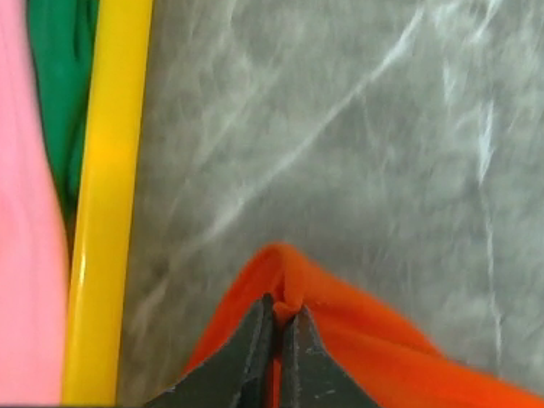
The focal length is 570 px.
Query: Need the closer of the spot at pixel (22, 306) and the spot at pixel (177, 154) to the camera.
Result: The spot at pixel (22, 306) sits closer.
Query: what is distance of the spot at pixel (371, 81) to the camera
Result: Close to 22 cm.
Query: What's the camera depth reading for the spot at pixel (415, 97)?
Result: Estimated at 22 cm.
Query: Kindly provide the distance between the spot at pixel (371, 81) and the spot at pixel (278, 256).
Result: Roughly 8 cm in a straight line.
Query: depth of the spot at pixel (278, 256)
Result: Around 20 cm.
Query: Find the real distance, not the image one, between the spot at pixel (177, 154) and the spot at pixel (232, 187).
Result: About 2 cm apart.
